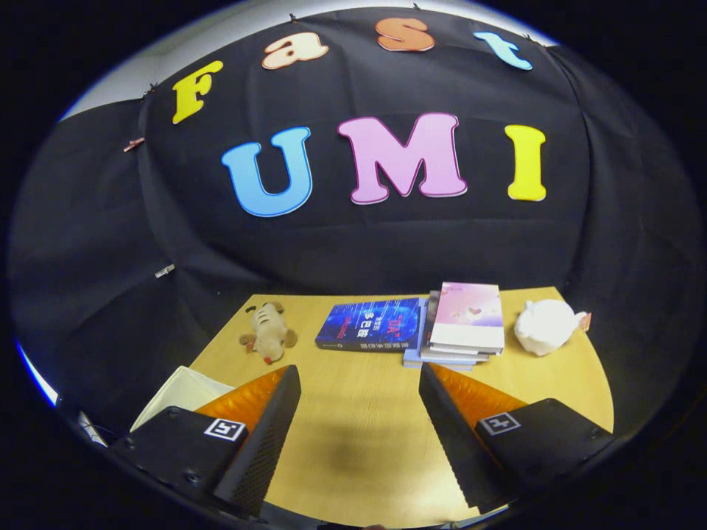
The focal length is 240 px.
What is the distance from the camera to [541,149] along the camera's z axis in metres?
0.51

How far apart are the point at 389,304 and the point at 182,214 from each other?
3.353 ft

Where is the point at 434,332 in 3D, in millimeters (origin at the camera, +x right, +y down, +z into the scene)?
(174, 165, 480)

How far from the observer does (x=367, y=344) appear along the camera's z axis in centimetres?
54.9

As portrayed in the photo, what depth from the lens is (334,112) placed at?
0.60m

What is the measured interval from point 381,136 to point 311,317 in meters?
0.69

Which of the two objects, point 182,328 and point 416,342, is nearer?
point 416,342

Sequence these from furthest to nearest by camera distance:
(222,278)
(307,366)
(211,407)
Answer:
(222,278), (307,366), (211,407)

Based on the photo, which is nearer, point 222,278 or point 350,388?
point 350,388

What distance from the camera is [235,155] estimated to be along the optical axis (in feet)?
2.35

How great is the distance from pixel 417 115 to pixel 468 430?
2.542 ft

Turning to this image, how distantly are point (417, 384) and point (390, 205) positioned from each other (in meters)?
0.57

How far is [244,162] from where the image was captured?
72.5 centimetres

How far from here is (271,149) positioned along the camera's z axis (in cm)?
68.9

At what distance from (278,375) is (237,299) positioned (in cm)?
112.8

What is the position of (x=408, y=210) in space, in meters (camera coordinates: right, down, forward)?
(0.167, -0.192, 0.714)

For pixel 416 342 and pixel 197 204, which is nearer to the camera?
pixel 416 342

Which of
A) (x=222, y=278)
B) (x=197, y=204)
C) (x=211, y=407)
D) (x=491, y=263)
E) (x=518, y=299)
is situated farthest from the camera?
(x=222, y=278)

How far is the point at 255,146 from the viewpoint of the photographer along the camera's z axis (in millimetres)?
688

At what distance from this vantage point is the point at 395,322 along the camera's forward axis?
0.58 m

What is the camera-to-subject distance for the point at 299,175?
0.72 meters

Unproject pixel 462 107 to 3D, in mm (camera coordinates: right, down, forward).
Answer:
(317, -548, 519)

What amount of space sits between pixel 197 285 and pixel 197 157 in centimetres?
70.3
